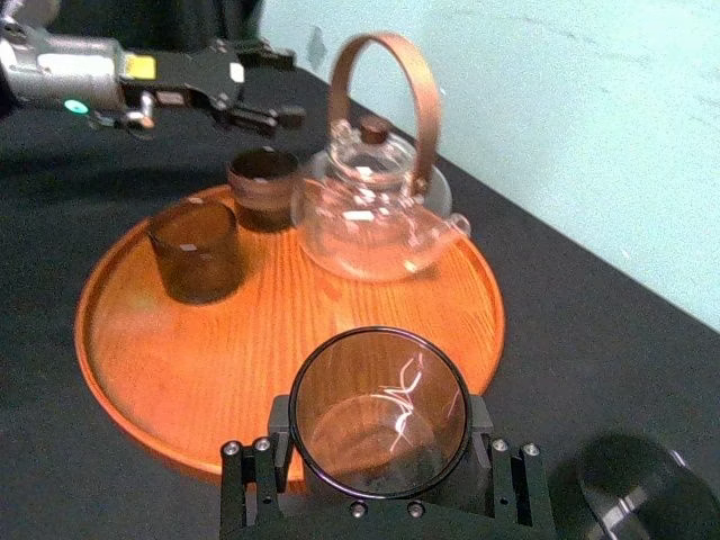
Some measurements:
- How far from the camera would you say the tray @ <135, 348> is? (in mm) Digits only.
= 319
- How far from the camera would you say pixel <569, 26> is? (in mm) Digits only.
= 404
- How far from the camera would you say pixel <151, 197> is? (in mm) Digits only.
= 480
